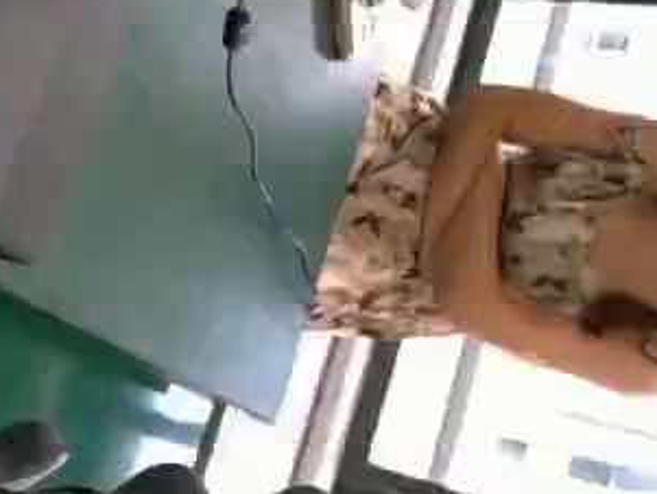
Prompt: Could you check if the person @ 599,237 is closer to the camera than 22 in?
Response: No

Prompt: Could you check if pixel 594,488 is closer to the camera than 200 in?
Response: Yes

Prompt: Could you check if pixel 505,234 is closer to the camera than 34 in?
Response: No

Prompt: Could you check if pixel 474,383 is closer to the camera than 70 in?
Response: No

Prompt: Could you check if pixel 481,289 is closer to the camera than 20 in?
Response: No

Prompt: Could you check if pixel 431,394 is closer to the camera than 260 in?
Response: Yes

